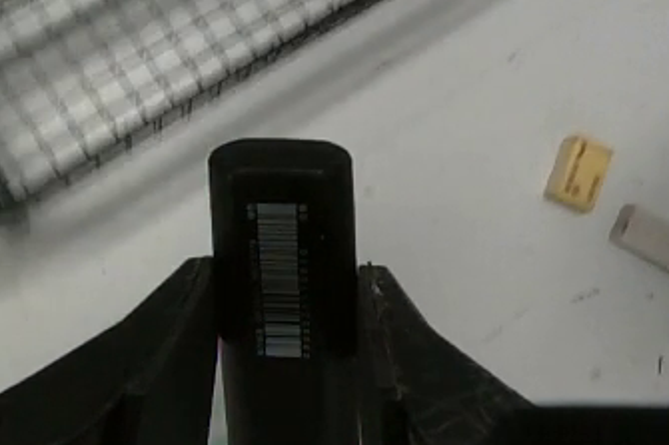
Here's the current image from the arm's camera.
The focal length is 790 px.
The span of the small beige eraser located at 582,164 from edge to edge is 2.6 centimetres.
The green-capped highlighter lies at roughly 13.4 centimetres from the camera.
